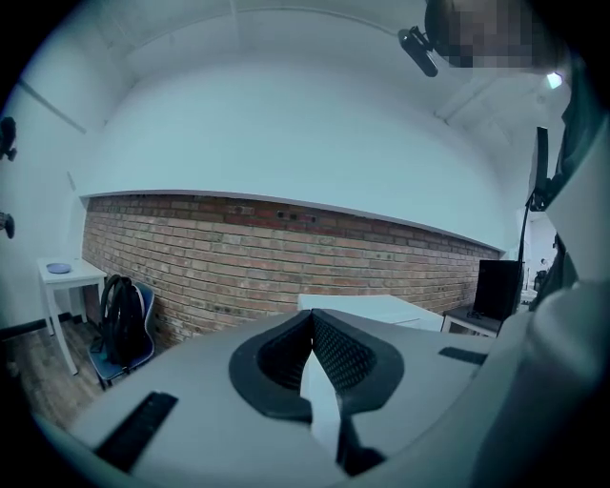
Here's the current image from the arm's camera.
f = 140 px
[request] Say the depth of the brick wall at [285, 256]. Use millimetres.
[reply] 810
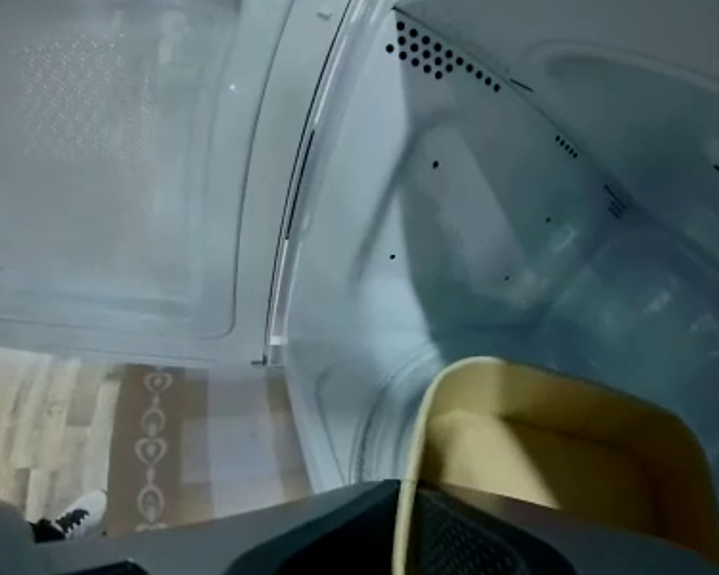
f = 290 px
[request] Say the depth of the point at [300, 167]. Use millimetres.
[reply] 125
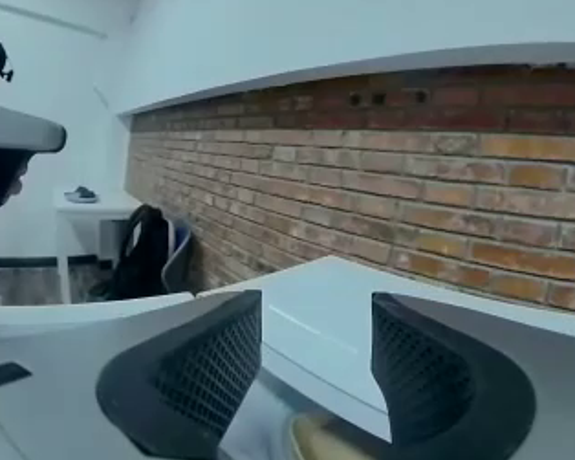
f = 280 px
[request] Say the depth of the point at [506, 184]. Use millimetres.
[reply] 477
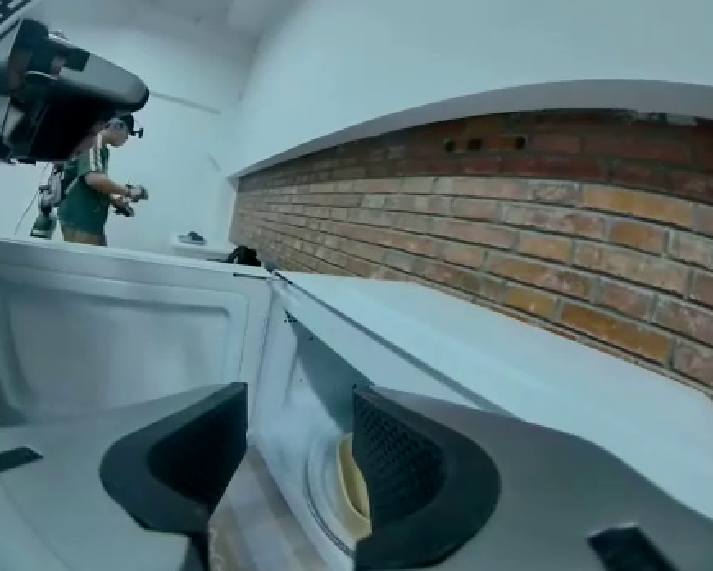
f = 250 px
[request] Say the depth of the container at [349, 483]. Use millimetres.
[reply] 221
